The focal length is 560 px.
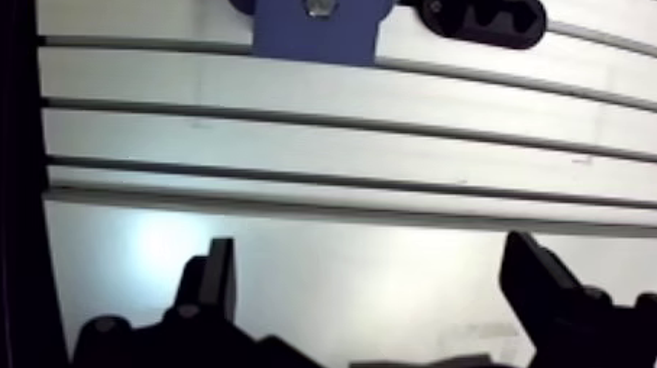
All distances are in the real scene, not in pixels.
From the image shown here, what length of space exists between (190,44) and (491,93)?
9.27 inches

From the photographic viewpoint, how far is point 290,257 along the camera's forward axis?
1.531 ft

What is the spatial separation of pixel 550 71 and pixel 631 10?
0.095 m

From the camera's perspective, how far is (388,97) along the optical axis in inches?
16.50

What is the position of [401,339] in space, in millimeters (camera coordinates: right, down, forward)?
(72, 150, 523)

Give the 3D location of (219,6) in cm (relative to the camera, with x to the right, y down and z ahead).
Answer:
(-7.6, -12.6, 37.4)

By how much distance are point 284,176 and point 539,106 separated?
0.219 m

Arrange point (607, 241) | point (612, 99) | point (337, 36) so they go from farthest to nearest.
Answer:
point (607, 241), point (612, 99), point (337, 36)

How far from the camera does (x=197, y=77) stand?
396mm

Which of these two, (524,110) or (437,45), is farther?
(524,110)

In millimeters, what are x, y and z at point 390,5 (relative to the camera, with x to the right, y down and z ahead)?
(45, -125, 375)

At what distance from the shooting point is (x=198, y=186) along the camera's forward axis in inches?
17.19

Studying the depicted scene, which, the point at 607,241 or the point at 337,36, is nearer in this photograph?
the point at 337,36

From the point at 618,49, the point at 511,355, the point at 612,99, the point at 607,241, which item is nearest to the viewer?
the point at 618,49

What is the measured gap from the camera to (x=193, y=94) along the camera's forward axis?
401mm

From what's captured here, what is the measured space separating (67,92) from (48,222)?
115 mm

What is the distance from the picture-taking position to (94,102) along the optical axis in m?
0.399

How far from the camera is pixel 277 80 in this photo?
0.404 m

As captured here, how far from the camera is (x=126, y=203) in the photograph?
428 millimetres

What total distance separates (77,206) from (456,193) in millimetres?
317

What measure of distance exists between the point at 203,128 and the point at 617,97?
35.8 centimetres

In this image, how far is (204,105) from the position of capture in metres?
0.406

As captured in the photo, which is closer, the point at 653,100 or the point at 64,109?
the point at 64,109
